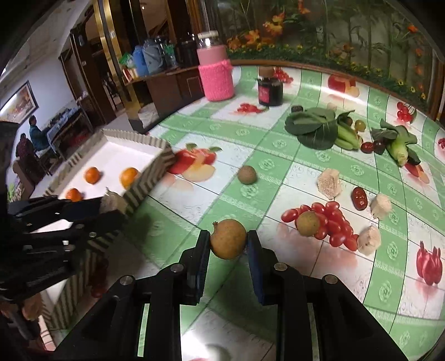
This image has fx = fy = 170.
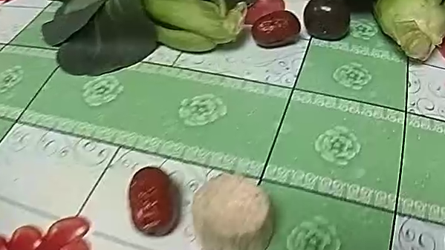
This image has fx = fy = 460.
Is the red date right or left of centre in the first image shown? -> right
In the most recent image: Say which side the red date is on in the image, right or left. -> left
